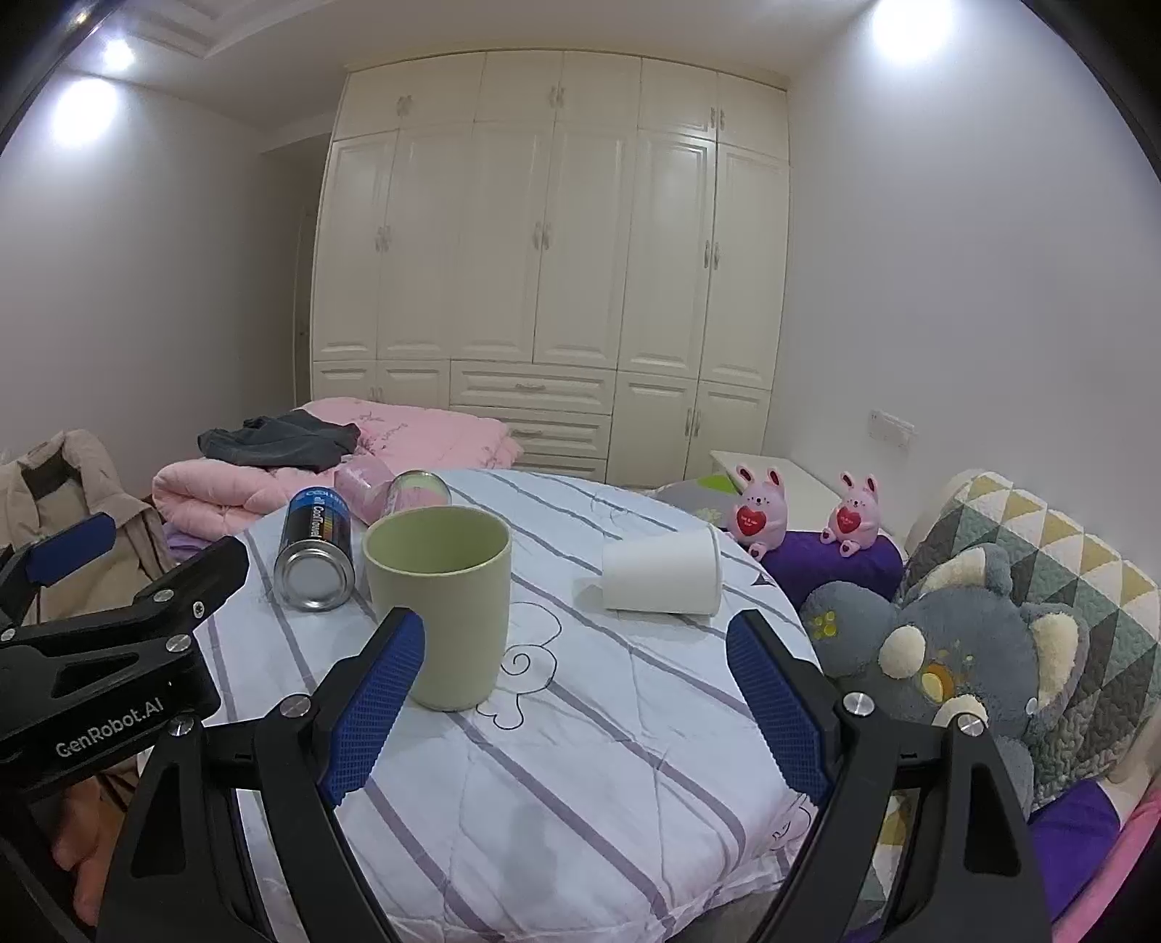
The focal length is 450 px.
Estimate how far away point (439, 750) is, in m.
0.201
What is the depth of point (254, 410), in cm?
274.9
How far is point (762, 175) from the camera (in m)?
1.635
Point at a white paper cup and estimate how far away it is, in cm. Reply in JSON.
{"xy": [671, 571], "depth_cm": 31.0}
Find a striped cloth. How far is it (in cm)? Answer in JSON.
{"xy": [614, 797], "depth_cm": 18.3}
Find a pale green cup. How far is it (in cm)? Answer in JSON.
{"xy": [457, 558], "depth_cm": 25.7}
